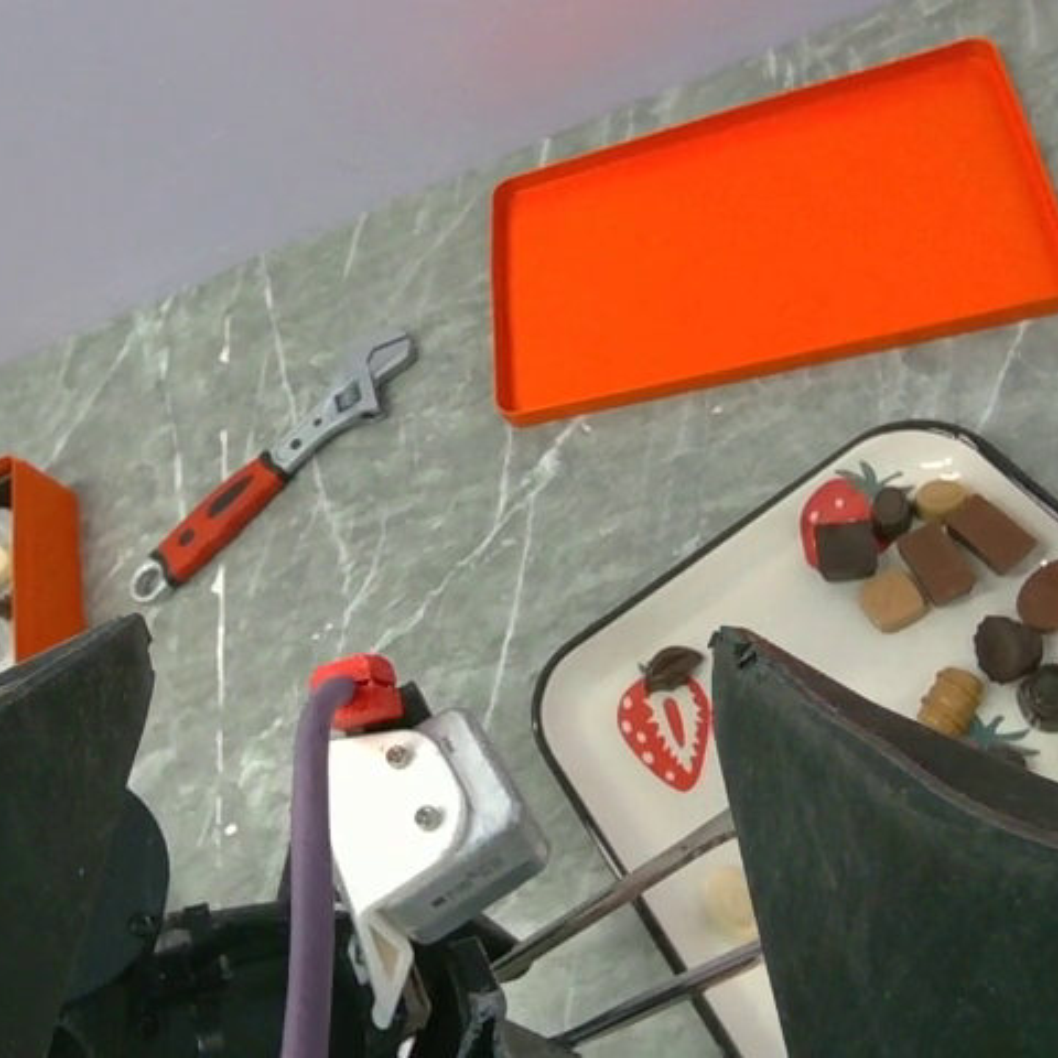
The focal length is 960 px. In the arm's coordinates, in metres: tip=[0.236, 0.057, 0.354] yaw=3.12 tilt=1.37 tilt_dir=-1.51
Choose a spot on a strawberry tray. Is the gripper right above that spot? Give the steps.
Strawberry tray: pixel (624, 739)
Going straight down, the gripper lands at: (753, 896)
Gap right in the picture ≈ -0.053 m
Gap up in the picture ≈ 0.077 m
Picture right, in the arm's axes = (cos(yaw), sin(yaw)) = (cos(3.12), sin(3.12)) = (-1.000, 0.022)
Picture up, in the arm's axes = (-sin(yaw), cos(yaw)) = (-0.022, -1.000)
Move = gap right · picture right + gap up · picture up = -0.053 · (-1.000, 0.022) + 0.077 · (-0.022, -1.000) = (0.051, -0.078) m
New position = tip + move = (0.236, 0.057) + (0.051, -0.078) = (0.287, -0.021) m
Length of the move = √(0.051² + (-0.078)²) = 0.093 m
Lined up (within 0.02 m)? 0.093 ≥ 0.02, so no
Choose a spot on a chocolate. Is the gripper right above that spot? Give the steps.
Chocolate: pixel (988, 534)
Going straight down, the gripper lands at: (753, 896)
Gap right in the picture ≈ 0.130 m
Gap up in the picture ≈ 0.150 m
Picture right, in the arm's axes = (cos(yaw), sin(yaw)) = (cos(3.12), sin(3.12)) = (-1.000, 0.022)
Picture up, in the arm's axes = (-sin(yaw), cos(yaw)) = (-0.022, -1.000)
Move = gap right · picture right + gap up · picture up = 0.130 · (-1.000, 0.022) + 0.150 · (-0.022, -1.000) = (-0.133, -0.147) m
New position = tip + move = (0.236, 0.057) + (-0.133, -0.147) = (0.103, -0.090) m
Length of the move = √((-0.133)² + (-0.147)²) = 0.198 m
Lined up (within 0.02 m)? 0.198 ≥ 0.02, so no
